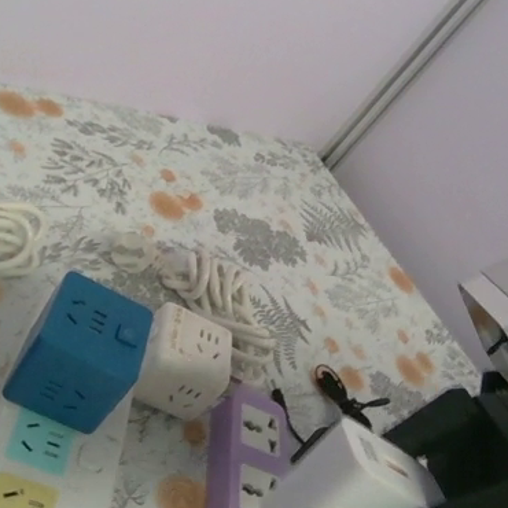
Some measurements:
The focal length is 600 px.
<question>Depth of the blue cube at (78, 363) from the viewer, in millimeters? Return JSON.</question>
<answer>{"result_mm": 315}</answer>
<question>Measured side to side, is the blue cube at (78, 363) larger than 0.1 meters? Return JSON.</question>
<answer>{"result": false}</answer>
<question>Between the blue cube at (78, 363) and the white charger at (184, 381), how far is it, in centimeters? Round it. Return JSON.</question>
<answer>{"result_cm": 11}</answer>
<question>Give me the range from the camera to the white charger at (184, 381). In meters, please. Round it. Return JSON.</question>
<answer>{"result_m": 0.41}</answer>
